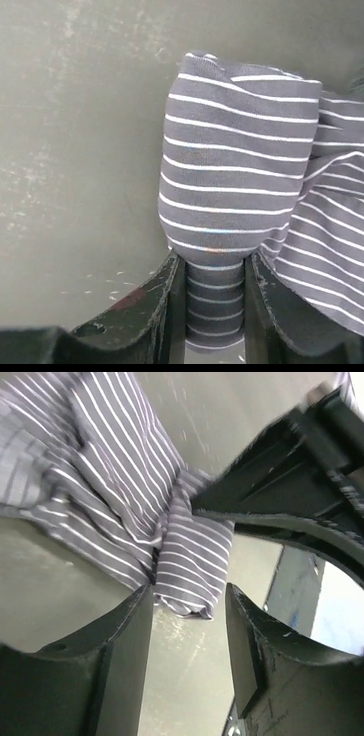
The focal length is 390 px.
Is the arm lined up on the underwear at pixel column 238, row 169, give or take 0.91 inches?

No

